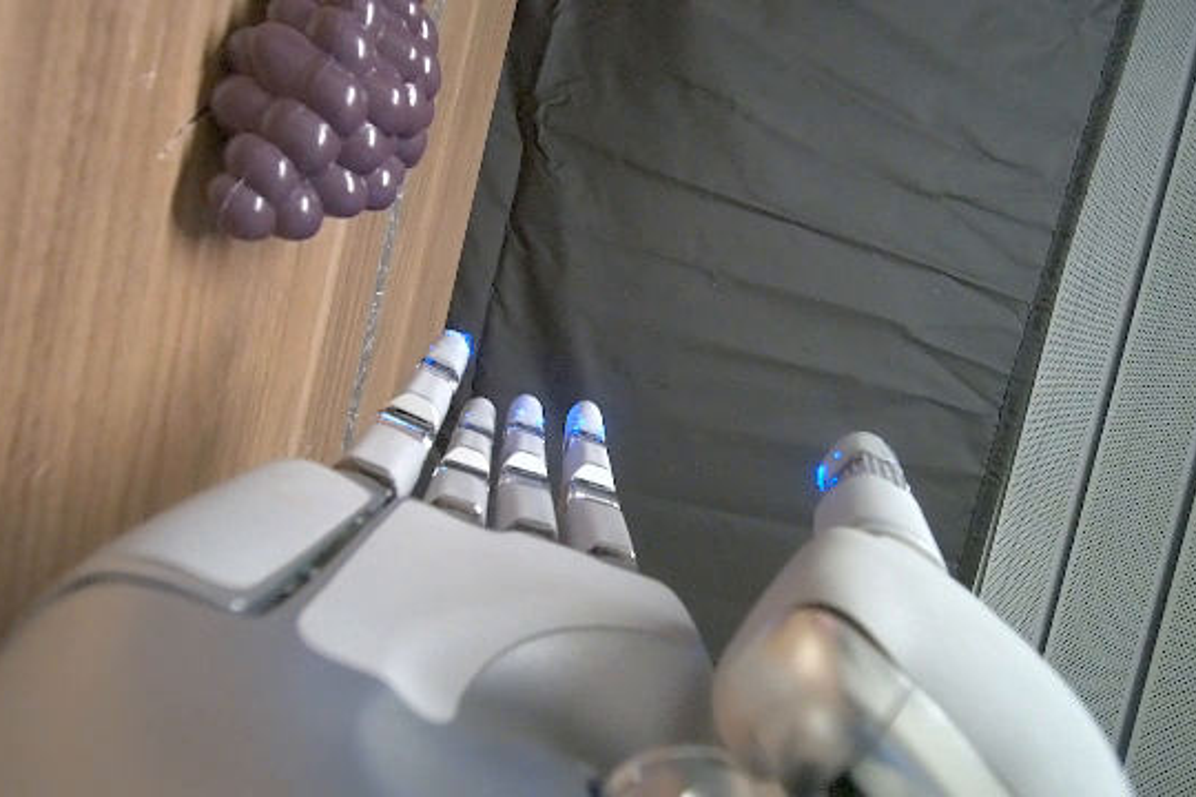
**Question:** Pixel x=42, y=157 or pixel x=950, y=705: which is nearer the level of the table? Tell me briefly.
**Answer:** The one that's lower is pixel x=42, y=157.

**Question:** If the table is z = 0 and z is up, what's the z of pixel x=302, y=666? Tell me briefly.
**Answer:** Measured up from the table, pixel x=302, y=666 is at 0.106 m.

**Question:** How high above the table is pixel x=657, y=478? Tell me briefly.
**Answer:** Pixel x=657, y=478 is 0.312 m above the table.

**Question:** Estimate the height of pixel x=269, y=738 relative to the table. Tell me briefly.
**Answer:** Relative to the table, the height of pixel x=269, y=738 is 0.106 m.

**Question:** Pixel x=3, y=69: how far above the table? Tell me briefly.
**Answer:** Pixel x=3, y=69 is 0.000 m above the table.

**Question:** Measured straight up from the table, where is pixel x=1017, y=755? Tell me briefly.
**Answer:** Relative to the table, the height of pixel x=1017, y=755 is 0.178 m.

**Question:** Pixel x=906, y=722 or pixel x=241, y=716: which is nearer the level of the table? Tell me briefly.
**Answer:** The one that's lower is pixel x=241, y=716.

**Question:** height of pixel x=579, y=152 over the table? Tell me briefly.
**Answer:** Measured up from the table, pixel x=579, y=152 is at 0.112 m.

